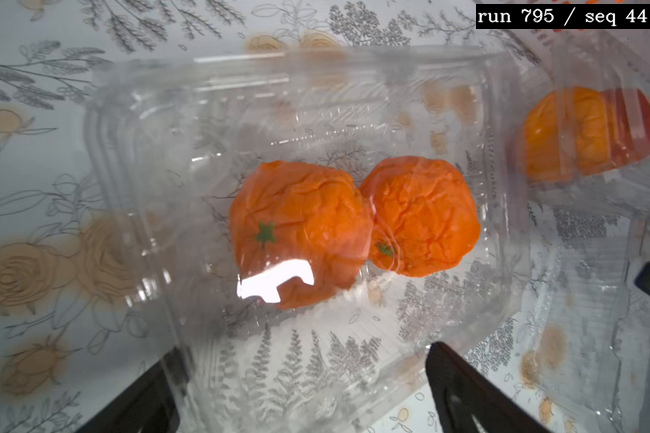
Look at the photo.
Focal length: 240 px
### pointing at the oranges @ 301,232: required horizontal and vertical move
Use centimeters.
0.2 cm left and 3.4 cm up

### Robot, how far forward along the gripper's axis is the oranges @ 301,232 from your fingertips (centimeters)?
3.0 cm

